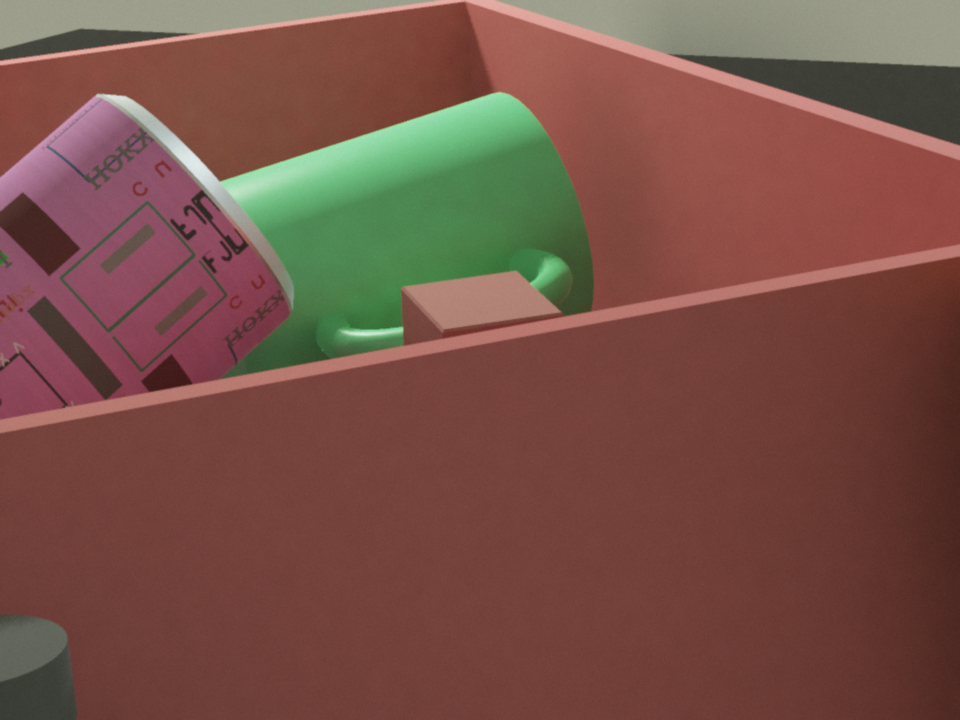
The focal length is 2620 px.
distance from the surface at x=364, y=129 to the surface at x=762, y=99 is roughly 22.7 cm
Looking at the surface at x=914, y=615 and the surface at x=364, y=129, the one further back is the surface at x=364, y=129.
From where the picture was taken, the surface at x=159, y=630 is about 47.6 cm away.
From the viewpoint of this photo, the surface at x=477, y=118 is 76.0 cm away.
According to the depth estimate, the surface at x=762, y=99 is 69.0 cm from the camera.
